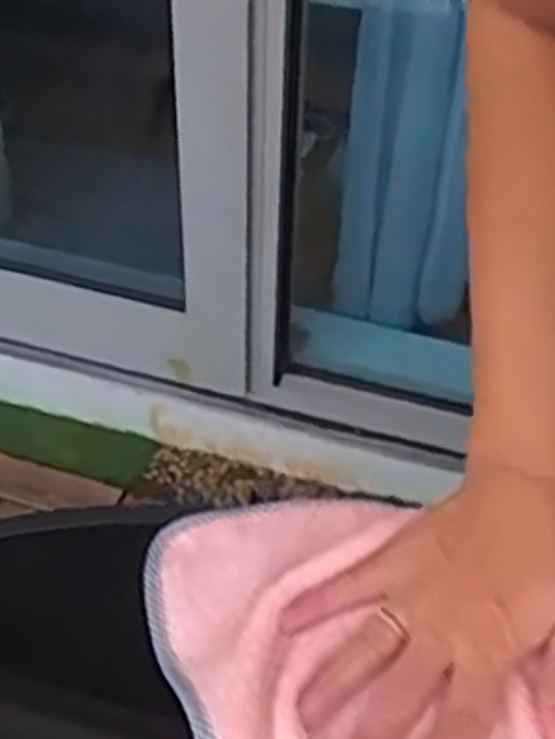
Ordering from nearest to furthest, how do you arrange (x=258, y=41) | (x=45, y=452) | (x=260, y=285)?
(x=258, y=41) → (x=260, y=285) → (x=45, y=452)

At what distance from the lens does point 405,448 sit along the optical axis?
1375 mm

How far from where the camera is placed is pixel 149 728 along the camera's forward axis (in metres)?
1.820

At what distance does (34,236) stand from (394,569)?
1.403 m

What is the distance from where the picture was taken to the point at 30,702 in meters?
1.750

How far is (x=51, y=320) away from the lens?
54.82 inches

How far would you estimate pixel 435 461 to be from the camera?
1.365 metres

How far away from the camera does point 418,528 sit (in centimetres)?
49.3

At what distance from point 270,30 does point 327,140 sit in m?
0.897

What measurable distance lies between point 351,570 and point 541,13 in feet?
0.855

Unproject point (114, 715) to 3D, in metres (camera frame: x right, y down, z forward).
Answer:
(-0.284, 0.603, 1.804)

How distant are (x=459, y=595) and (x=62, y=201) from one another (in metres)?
1.476

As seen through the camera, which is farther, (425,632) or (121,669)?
(121,669)

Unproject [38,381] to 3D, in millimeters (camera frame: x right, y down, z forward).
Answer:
(-340, 17, 1463)

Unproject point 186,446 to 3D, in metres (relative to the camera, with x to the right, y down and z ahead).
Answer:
(-0.128, 0.108, 1.454)

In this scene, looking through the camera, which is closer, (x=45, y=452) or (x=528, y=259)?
(x=528, y=259)

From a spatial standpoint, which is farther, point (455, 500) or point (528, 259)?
point (455, 500)

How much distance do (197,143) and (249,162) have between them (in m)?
0.067

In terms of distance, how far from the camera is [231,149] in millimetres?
1155

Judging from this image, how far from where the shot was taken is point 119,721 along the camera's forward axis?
180.5 centimetres

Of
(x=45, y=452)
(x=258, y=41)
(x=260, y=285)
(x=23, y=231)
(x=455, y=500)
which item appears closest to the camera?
(x=455, y=500)

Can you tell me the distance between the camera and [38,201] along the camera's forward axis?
1.773 m

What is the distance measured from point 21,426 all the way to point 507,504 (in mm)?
1127
